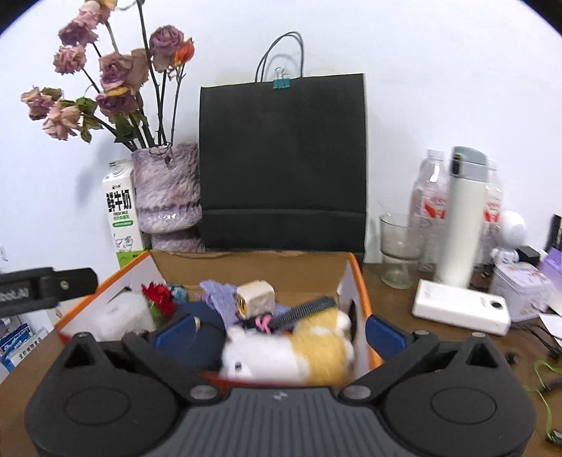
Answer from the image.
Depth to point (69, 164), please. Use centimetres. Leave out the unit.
53.3
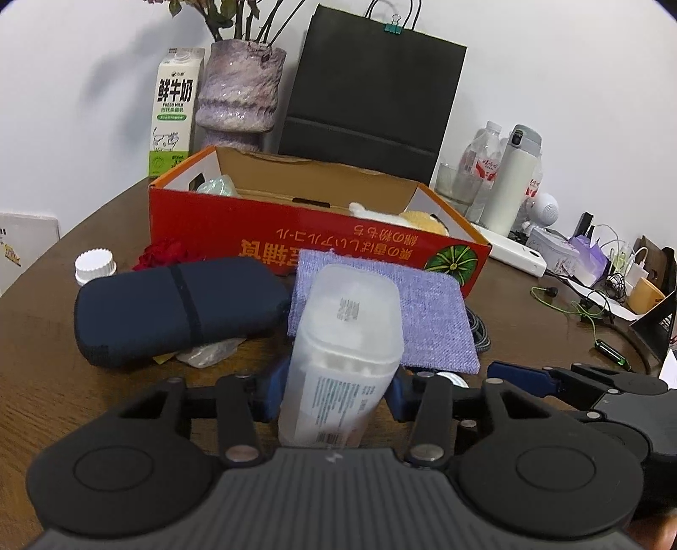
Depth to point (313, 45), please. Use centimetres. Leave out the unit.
38.0
